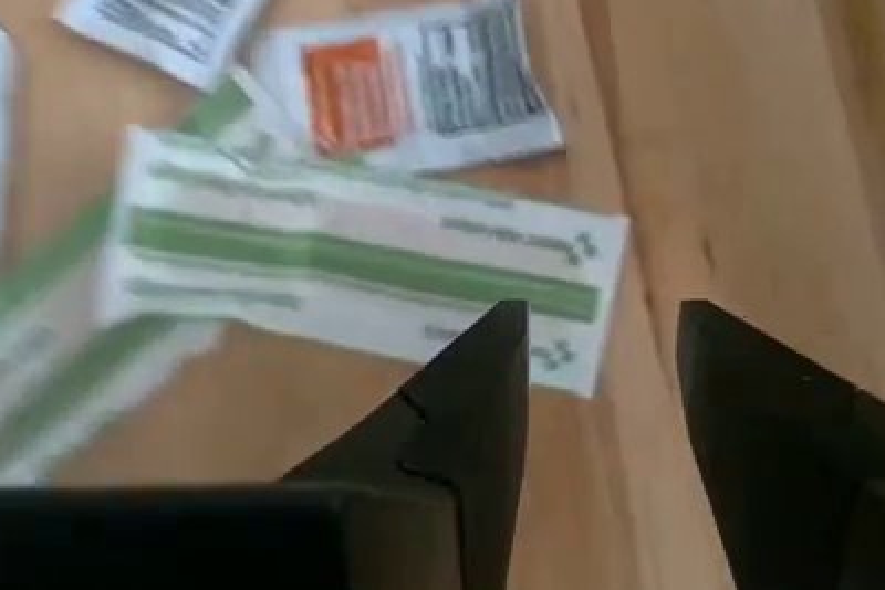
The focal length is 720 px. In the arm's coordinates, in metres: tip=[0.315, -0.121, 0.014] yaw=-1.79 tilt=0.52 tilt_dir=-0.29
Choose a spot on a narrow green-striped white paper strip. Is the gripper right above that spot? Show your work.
Narrow green-striped white paper strip: at (341, 255)
Spot straight below the gripper: (597, 324)
Gap right in the image ≈ -0.047 m
Gap up in the image ≈ 0.013 m
Image right, in the arm's axes = (cos(yaw), sin(yaw)) = (cos(-1.79), sin(-1.79)) = (-0.217, -0.976)
Image up, in the arm's axes = (-sin(yaw), cos(yaw)) = (0.976, -0.217)
Move = gap right × image right + gap up × image up = -0.047 × (-0.217, -0.976) + 0.013 × (0.976, -0.217) = (0.023, 0.043) m
New position = tip + move = (0.315, -0.121) + (0.023, 0.043) = (0.338, -0.078) m
Length of the move = √(0.023² + 0.043²) = 0.049 m
Lined up (within 0.02 m)? 0.049 ≥ 0.02, so no
